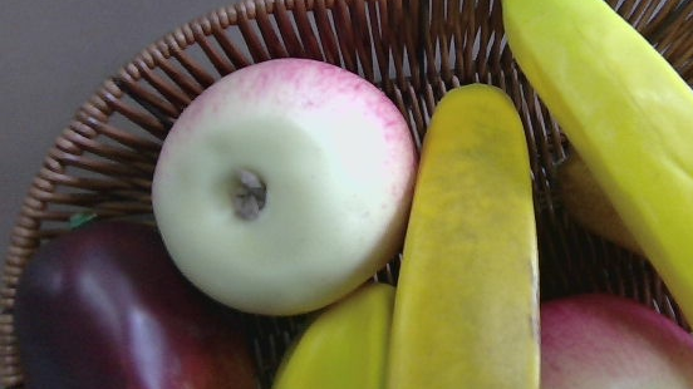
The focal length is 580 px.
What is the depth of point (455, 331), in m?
0.13
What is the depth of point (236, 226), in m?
0.16
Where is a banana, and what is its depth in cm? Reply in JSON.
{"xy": [465, 358], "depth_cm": 12.3}
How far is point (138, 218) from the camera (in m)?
0.21
